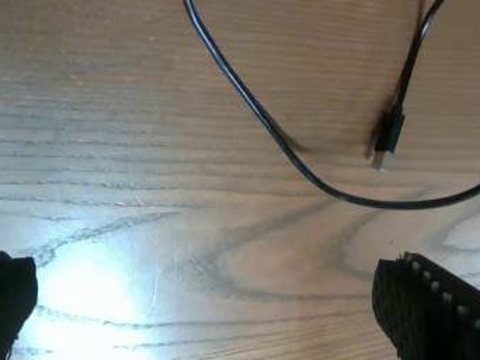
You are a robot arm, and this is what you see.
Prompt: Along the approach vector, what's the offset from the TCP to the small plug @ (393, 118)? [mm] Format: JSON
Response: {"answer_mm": 206}

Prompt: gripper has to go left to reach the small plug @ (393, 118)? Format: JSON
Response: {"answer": false}

